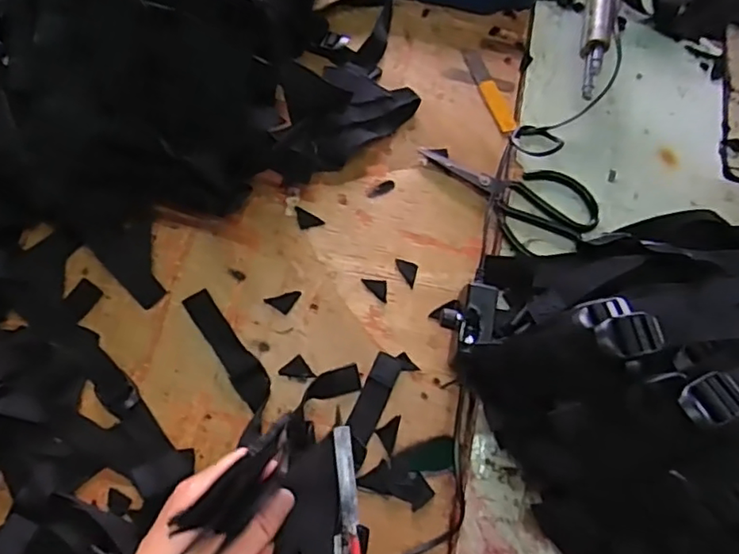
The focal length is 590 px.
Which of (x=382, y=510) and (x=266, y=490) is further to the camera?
(x=382, y=510)

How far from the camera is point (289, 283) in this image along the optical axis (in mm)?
557

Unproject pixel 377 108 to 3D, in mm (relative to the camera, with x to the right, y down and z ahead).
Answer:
(8, -173, 605)

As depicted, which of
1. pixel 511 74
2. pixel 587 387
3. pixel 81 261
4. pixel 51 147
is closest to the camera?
pixel 587 387

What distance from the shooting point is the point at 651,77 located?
0.645m

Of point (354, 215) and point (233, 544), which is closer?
point (233, 544)

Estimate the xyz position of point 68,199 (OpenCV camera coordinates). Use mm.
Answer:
(-263, -68, 502)

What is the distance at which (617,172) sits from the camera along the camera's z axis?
60.6cm

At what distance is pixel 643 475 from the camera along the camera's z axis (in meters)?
0.400

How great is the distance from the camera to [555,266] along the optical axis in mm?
505

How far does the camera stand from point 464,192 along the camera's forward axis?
592mm

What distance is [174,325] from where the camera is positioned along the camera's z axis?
539mm

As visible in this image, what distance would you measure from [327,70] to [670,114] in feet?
1.188

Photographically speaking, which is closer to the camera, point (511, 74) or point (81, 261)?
point (81, 261)

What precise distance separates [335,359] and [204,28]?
1.015ft

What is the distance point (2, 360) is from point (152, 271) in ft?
0.477

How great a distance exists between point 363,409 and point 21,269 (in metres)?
0.337

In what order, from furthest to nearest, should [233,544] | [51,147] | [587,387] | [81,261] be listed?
[81,261]
[51,147]
[587,387]
[233,544]

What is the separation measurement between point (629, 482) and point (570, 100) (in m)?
0.386

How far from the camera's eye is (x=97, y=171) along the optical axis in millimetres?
498

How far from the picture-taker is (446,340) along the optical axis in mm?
550

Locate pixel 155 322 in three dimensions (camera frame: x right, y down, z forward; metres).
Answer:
(-0.199, 0.042, 0.538)

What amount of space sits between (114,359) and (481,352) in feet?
1.075
